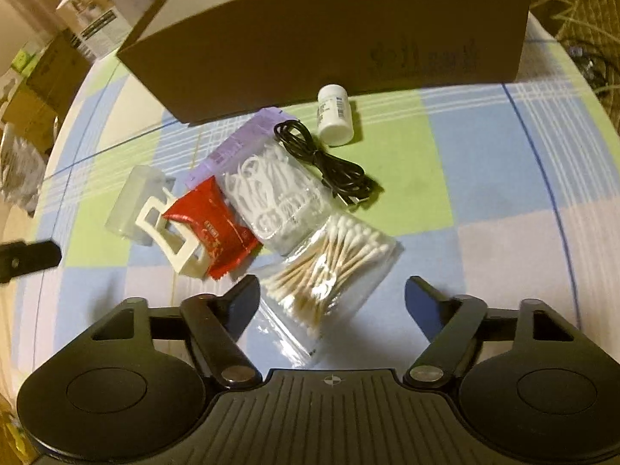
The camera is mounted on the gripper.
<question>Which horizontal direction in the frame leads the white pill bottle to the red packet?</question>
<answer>left</answer>
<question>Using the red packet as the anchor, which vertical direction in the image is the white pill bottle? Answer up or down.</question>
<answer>up</answer>
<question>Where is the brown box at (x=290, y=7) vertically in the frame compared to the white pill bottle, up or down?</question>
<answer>up</answer>
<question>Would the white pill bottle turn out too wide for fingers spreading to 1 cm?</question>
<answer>yep</answer>
